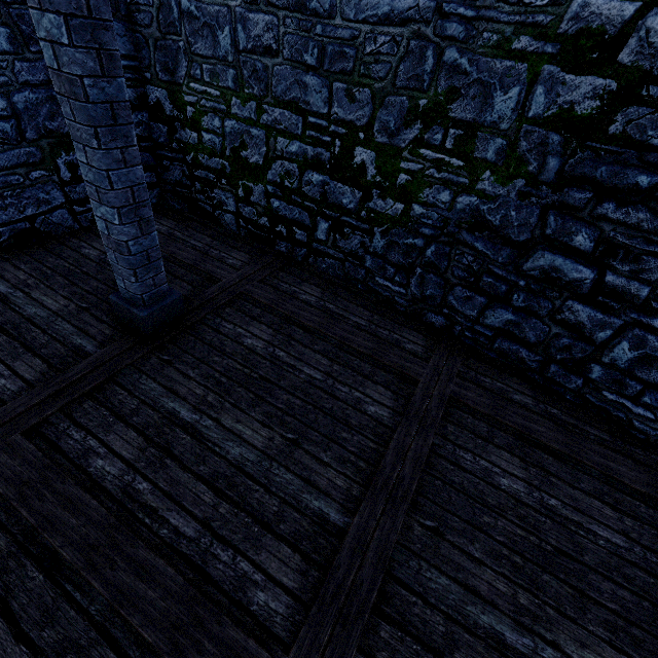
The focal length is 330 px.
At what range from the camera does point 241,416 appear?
10.3 ft

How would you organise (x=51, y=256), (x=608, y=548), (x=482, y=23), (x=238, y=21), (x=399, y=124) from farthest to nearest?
(x=51, y=256) → (x=238, y=21) → (x=399, y=124) → (x=482, y=23) → (x=608, y=548)

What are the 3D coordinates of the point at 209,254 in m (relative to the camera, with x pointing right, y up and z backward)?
(-1.90, 1.18, -5.21)

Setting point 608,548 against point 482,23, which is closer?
point 608,548

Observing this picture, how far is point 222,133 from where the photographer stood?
4922 millimetres

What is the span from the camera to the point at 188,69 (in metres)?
4.65

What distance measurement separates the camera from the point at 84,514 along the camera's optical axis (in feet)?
7.70

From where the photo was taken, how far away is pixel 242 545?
2373 mm

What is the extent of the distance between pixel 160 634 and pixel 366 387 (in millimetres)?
2502

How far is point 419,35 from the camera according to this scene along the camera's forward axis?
127 inches

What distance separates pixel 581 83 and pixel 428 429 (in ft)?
11.1

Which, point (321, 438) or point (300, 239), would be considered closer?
point (321, 438)

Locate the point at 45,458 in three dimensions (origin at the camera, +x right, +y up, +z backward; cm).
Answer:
(-223, -102, -259)

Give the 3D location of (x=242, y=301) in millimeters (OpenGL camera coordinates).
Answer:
(-1177, 369, -4457)

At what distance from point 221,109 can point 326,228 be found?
225 centimetres

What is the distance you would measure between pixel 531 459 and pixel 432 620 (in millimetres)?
1811

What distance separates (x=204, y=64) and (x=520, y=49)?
154 inches

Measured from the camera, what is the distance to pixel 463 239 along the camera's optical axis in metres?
3.96

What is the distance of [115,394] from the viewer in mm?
3135

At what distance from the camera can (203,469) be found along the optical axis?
8.96ft

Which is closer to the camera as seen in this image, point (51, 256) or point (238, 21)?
point (238, 21)

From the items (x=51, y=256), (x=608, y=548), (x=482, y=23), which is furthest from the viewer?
(x=51, y=256)

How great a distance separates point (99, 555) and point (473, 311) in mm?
4283
